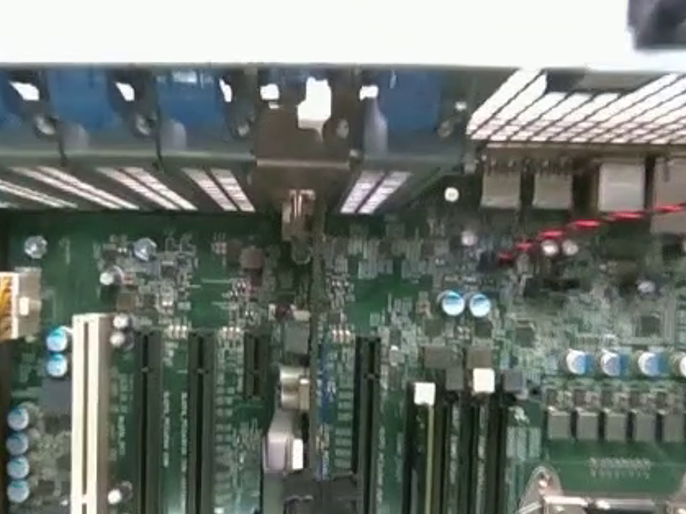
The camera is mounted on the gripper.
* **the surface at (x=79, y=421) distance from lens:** 22.0 cm
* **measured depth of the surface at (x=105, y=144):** 13.1 cm
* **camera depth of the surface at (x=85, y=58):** 9.0 cm
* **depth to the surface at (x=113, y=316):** 23.2 cm
